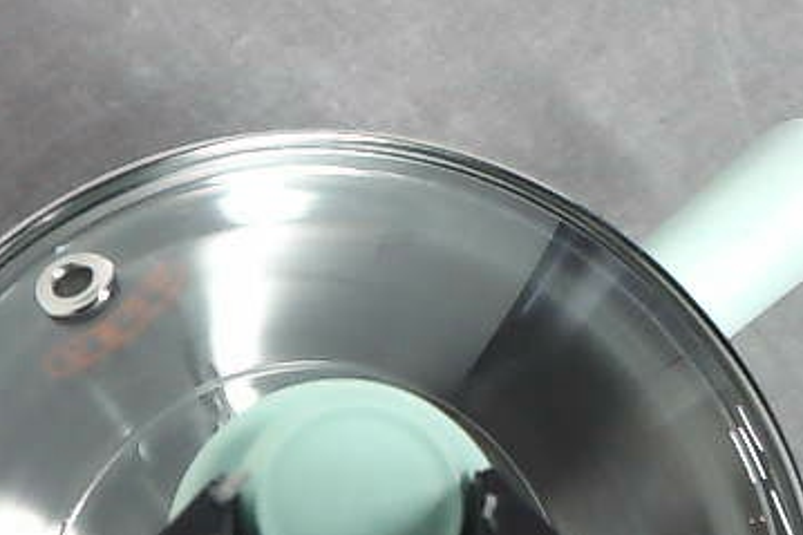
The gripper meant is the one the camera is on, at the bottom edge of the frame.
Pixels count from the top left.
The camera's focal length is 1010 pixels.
In the left-right direction, how far is the lid at (x=16, y=453) from the fingers? No need to be exact. -> left by 6 cm
How far must you still advance to be level with the lid at (x=16, y=453)? No need to be exact. -> 5 cm
